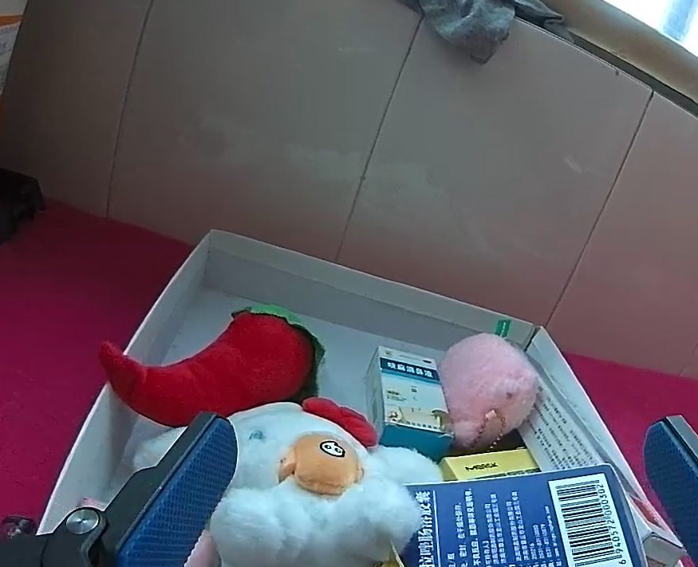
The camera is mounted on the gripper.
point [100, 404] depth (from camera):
16.7 cm.
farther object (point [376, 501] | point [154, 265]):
Point [154, 265].
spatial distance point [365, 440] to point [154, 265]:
21.6 cm.
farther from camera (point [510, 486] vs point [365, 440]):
Point [365, 440].
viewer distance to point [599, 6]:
31.9 cm.
